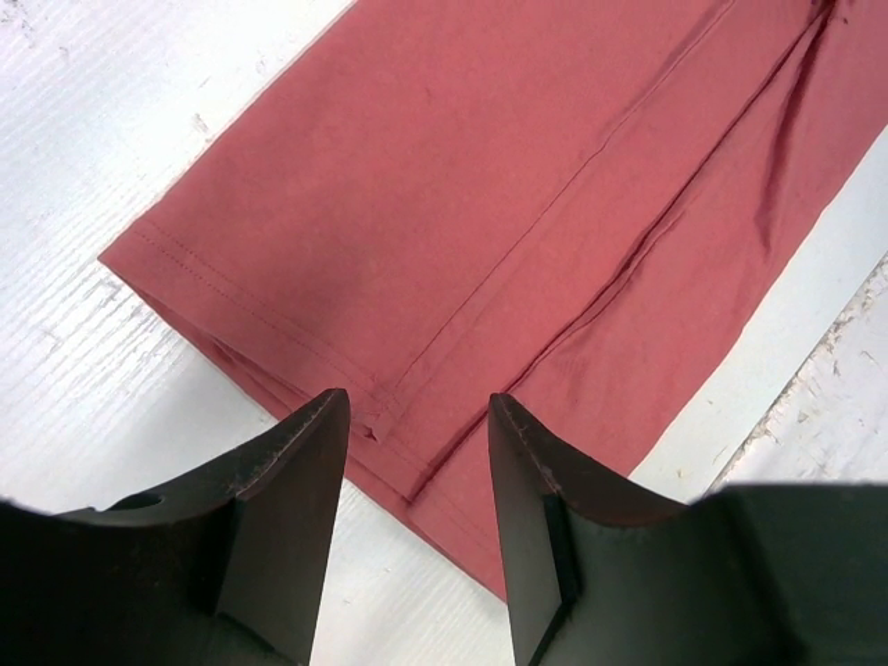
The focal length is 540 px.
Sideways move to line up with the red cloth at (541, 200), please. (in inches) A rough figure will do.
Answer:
Around 2 inches right.
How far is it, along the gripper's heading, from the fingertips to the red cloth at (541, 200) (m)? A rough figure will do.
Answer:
Looks like 0.15 meters.
